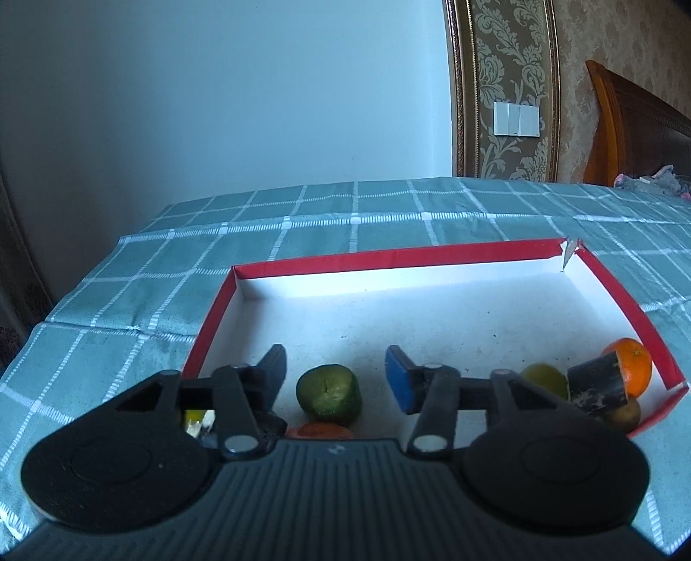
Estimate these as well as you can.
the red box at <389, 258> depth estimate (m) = 0.263
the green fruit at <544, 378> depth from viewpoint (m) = 0.141
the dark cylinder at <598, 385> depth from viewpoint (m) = 0.119
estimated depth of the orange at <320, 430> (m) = 0.130
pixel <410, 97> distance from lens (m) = 0.693
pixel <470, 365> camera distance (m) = 0.193
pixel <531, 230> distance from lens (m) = 0.352
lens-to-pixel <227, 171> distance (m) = 0.701
